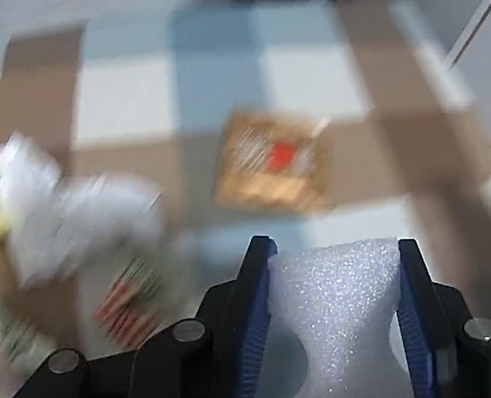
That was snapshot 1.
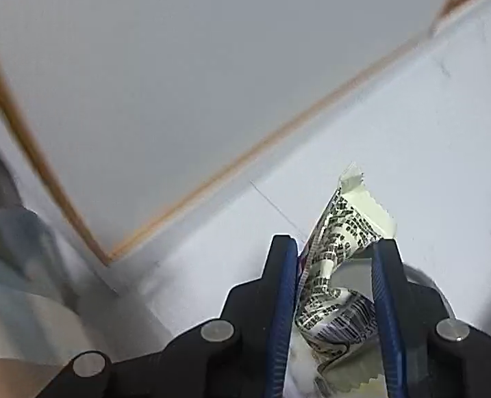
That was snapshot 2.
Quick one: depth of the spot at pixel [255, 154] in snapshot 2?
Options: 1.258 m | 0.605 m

0.605 m

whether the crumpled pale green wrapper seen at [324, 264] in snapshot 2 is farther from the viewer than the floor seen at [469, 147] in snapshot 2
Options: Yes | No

No

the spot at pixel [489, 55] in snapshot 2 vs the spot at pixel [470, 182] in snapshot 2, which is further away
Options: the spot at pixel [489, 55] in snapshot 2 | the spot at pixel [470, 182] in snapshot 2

the spot at pixel [489, 55] in snapshot 2

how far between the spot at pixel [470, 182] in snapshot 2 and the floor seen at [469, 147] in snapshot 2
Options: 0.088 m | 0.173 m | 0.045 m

0.088 m

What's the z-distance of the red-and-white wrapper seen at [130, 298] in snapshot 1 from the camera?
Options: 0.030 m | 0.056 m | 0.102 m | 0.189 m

0.189 m

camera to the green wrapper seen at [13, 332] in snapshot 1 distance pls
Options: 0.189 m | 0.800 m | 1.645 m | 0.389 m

0.189 m

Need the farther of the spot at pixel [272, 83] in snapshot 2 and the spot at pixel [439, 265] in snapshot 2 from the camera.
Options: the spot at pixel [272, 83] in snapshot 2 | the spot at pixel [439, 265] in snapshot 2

the spot at pixel [439, 265] in snapshot 2

